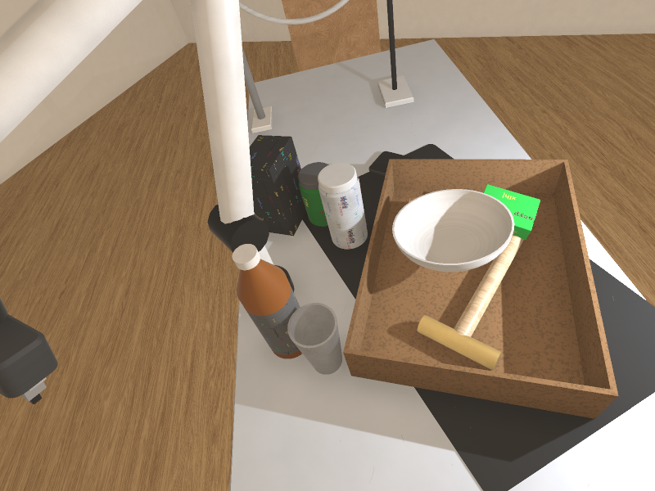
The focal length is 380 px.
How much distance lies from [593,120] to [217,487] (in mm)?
2550

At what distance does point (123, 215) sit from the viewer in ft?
7.86

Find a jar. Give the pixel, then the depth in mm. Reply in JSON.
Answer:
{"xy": [343, 204], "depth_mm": 616}

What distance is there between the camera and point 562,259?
0.60 meters

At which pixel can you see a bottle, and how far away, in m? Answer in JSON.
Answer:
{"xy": [266, 299], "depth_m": 0.473}

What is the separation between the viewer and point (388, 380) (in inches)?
20.81

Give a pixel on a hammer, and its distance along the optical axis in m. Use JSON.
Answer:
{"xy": [474, 313], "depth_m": 0.546}

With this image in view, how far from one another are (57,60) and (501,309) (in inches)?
23.38

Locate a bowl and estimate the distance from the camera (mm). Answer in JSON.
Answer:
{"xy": [453, 229], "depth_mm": 629}

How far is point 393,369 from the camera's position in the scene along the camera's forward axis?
495 millimetres

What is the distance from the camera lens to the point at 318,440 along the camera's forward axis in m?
0.50

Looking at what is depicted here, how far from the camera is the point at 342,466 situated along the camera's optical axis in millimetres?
477

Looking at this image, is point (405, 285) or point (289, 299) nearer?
point (289, 299)

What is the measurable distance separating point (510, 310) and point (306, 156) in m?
0.57

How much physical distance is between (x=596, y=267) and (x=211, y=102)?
0.60m

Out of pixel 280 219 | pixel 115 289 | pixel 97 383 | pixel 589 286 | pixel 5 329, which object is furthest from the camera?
pixel 115 289

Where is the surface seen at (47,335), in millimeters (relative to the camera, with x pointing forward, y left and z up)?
(1867, 1361, -439)

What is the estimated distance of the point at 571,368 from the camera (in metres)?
0.50

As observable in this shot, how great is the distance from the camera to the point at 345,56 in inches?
97.75

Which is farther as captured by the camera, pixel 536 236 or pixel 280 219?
pixel 280 219

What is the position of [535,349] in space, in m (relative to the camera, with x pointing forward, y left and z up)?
(0.523, -0.283, -0.141)
